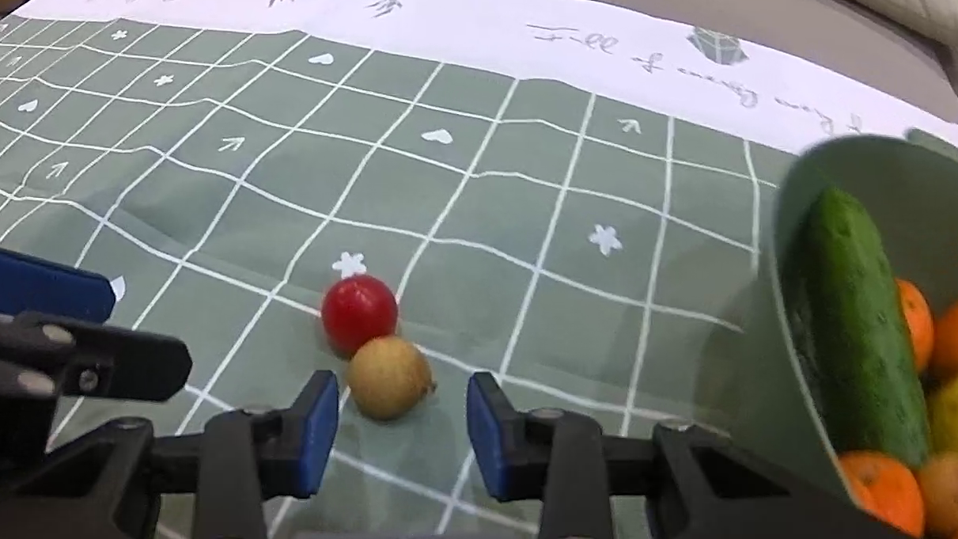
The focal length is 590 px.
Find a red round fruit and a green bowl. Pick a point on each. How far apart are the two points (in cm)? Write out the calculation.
Red round fruit: pixel (357, 309), depth ≈ 19.7 cm
Green bowl: pixel (903, 191), depth ≈ 17.4 cm
Offset across the image ≈ 22.0 cm
Depth offset = 19.7 - 17.4 = 2.3 cm
Distance = sqrt(offset across the image^2 + depth offset^2) = sqrt(22.0^2 + 2.3^2) = 22.1 cm
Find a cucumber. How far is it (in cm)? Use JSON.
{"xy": [872, 402], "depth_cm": 13.7}
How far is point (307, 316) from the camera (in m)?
0.222
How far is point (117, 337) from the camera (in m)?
0.128
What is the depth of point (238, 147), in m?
0.291
